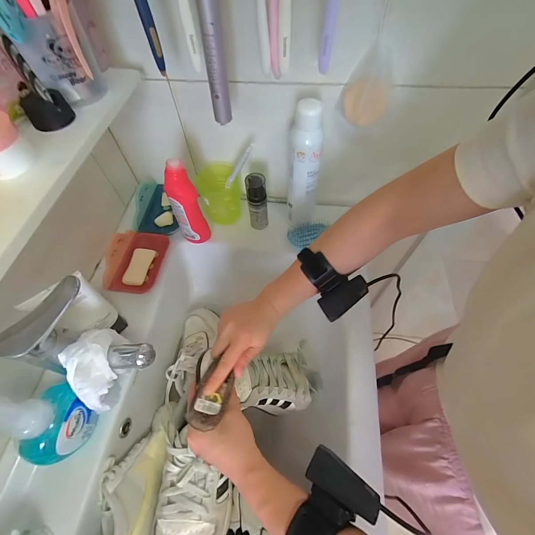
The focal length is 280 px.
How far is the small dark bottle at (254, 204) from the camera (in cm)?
55.9
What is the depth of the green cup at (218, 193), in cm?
58.0
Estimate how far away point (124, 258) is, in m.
0.50
